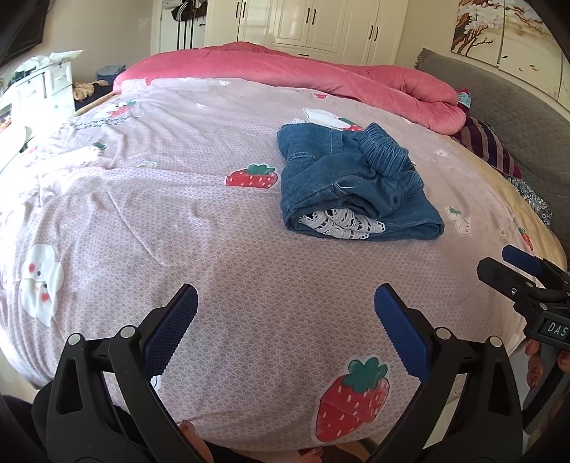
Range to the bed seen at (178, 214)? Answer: around 0.19 m
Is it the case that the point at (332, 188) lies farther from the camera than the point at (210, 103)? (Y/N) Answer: N
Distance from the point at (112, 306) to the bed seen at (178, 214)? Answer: around 0.11 m
